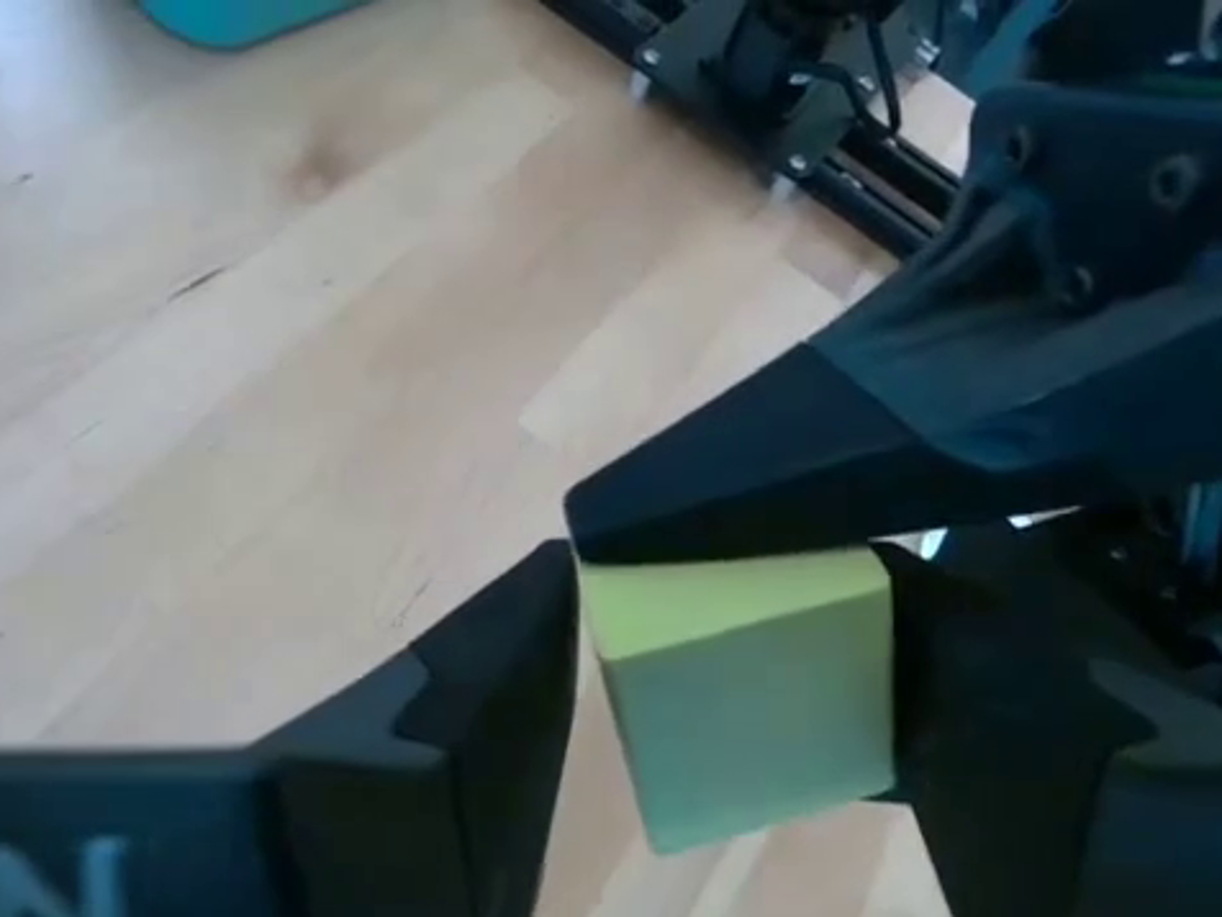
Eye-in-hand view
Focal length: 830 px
Query: Does the light green block located at (740,643) have a width larger than 2.5 inches? (Y/N)
Result: N
Query: What depth does the camera see the light green block located at (740,643) at? Reply in plain English.
Result: The light green block located at (740,643) has a depth from the camera of 3 inches.
